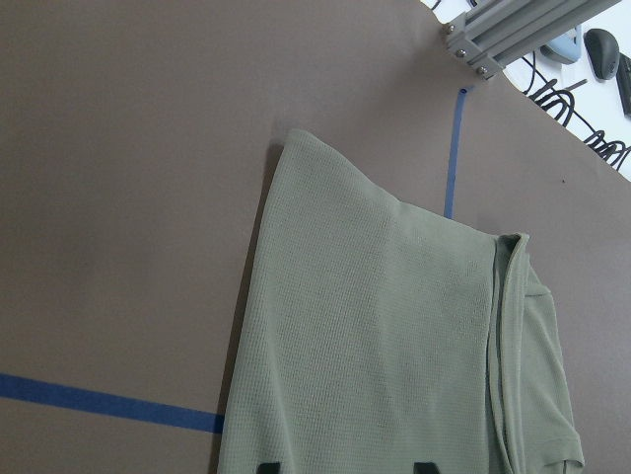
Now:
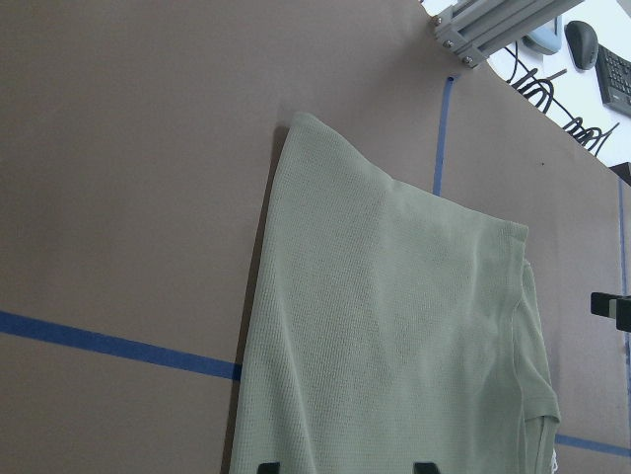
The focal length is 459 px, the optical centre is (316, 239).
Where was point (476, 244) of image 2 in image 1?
[491, 271]
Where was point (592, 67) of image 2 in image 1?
[612, 77]
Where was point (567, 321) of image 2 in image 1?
[591, 353]
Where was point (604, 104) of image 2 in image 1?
[626, 115]
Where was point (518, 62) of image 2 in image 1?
[535, 73]
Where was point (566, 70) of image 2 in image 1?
[586, 80]
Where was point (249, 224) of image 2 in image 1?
[236, 255]
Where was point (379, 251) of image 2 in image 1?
[383, 282]
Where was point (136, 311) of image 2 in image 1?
[100, 359]
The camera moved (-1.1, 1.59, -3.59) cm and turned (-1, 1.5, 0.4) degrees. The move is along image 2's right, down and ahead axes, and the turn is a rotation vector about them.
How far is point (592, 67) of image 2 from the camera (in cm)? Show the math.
In image 1: (612, 77)
Lens distortion: small
With the camera's turn undone = (612, 77) rotated by (1, -1.5, -0.4) degrees = (596, 69)
Disparity in x = 596 - 592 = 4 px, too small to triangulate
Estimated depth ~ 99.9 cm
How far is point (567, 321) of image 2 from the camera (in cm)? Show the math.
In image 1: (591, 353)
Lens distortion: small
With the camera's turn undone = (591, 353) rotated by (1, -1.5, -0.4) degrees = (575, 341)
Disparity in y = 341 - 321 = 20 px
Pixels from centre = 341 - 239 = 102 px
Depth = (focal length * move down - pixels from centre * move ahead) / disparity = (459 * 1.59 - 102 * (-3.59)) / 20 = (729.81 - (-366.18)) / 20 = 1095.99 / 20 = 54.8 cm
